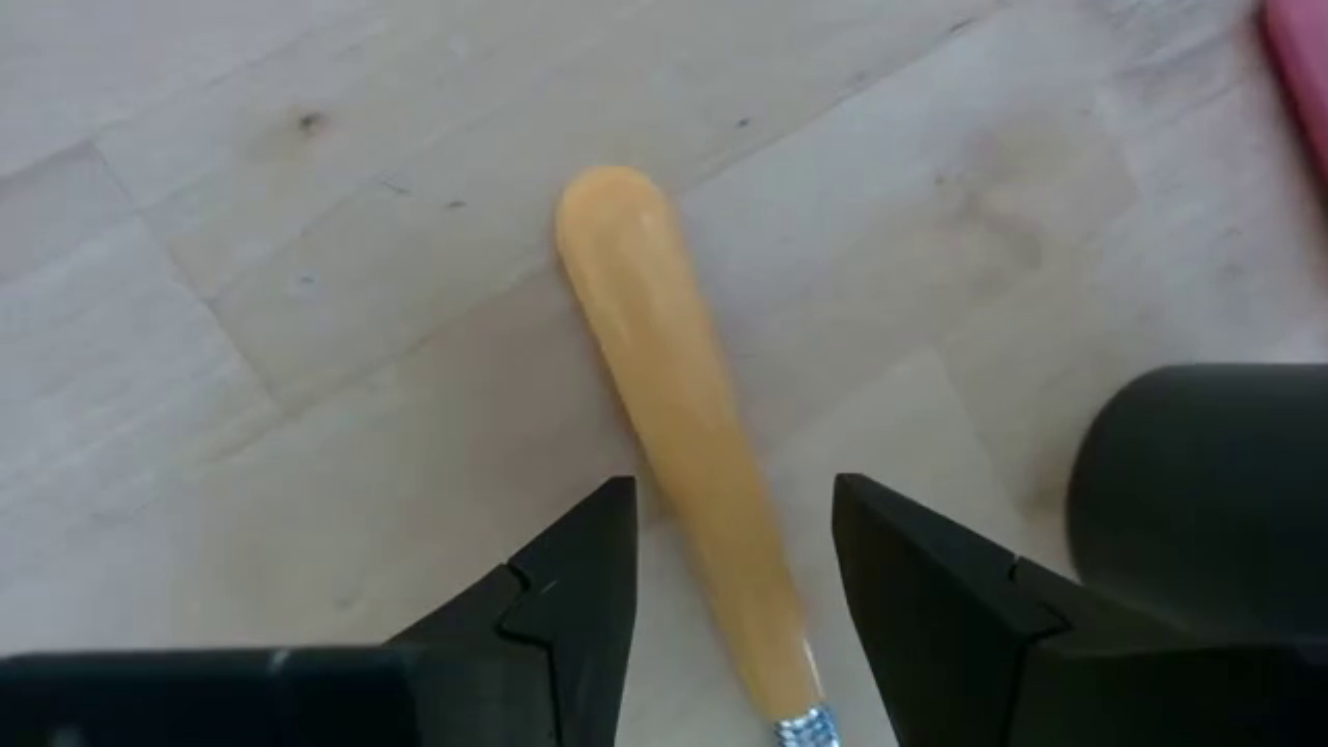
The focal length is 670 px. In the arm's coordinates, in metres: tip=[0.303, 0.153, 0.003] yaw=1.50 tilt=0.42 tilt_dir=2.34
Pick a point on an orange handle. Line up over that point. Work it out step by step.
Orange handle: pixel (665, 353)
Going straight down, the gripper lands at: (724, 493)
Error right in the image ≈ -0.011 m
Error up in the image ≈ 0.023 m
Image right, in the arm's axes = (cos(yaw), sin(yaw)) = (cos(1.50), sin(1.50)) = (0.071, 0.997)
Image up, in the arm's axes = (-sin(yaw), cos(yaw)) = (-0.997, 0.071)
Move = error right * image right + error up * image up = -0.011 * (0.071, 0.997) + 0.023 * (-0.997, 0.071) = (-0.024, -0.009) m
Target = tip + move = (0.303, 0.153) + (-0.024, -0.009) = (0.279, 0.144) m
Length of the move = sqrt((-0.024)^2 + (-0.009)^2) = 0.026 m
Already lined up (within 0.02 m)? 0.026 >= 0.02, so no
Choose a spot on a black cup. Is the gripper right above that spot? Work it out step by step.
Black cup: pixel (1204, 478)
Going straight down, the gripper lands at: (724, 493)
Error right in the image ≈ 0.081 m
Error up in the image ≈ 0.001 m
Image right, in the arm's axes = (cos(yaw), sin(yaw)) = (cos(1.50), sin(1.50)) = (0.071, 0.997)
Image up, in the arm's axes = (-sin(yaw), cos(yaw)) = (-0.997, 0.071)
Move = error right * image right + error up * image up = 0.081 * (0.071, 0.997) + 0.001 * (-0.997, 0.071) = (0.005, 0.081) m
Target = tip + move = (0.303, 0.153) + (0.005, 0.081) = (0.308, 0.234) m
Length of the move = sqrt(0.005^2 + 0.081^2) = 0.081 m
Lined up (within 0.02 m)? 0.081 >= 0.02, so no
